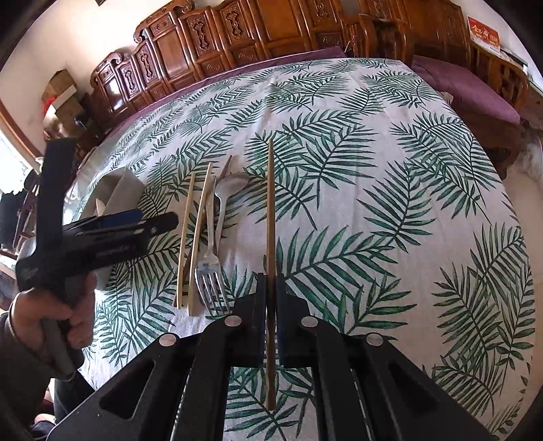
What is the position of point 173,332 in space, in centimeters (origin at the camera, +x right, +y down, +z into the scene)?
(-9.7, 10.5, 17.6)

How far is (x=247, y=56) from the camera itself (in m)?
0.887

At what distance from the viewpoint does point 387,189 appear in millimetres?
188

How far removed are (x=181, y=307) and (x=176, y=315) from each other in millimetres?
10

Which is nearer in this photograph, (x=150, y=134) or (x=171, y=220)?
(x=171, y=220)

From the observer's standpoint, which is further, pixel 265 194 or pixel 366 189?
pixel 265 194

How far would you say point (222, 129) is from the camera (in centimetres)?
33.3

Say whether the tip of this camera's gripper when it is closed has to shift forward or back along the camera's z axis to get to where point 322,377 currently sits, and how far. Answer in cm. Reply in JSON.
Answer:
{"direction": "back", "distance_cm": 7.9}

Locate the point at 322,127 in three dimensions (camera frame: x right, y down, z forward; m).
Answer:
(0.073, -0.142, 0.262)

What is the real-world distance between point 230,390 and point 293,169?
0.776 feet

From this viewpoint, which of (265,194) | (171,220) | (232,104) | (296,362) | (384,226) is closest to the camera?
(296,362)

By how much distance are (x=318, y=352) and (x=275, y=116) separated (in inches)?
13.13

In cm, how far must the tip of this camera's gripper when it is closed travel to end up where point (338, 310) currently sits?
6.3

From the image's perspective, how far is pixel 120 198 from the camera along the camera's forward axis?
10.49 inches

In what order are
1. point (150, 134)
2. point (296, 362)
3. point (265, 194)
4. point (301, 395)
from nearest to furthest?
point (296, 362), point (301, 395), point (265, 194), point (150, 134)

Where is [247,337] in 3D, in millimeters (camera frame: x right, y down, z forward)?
(-9, 42, 73)

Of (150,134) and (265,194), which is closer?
(265,194)

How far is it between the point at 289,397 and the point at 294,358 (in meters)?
0.103

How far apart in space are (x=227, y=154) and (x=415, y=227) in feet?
0.841

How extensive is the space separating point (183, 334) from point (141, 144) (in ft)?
1.657

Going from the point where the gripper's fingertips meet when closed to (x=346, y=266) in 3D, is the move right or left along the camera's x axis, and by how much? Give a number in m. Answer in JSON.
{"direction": "right", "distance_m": 0.062}

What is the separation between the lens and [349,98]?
0.287m

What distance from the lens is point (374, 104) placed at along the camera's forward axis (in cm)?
26.3

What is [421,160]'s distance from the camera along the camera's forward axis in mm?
191

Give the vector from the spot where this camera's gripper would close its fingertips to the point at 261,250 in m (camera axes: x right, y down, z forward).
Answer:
(-0.010, -0.016, 0.066)

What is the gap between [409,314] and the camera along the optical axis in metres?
0.128

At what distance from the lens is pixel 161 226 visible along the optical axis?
177mm
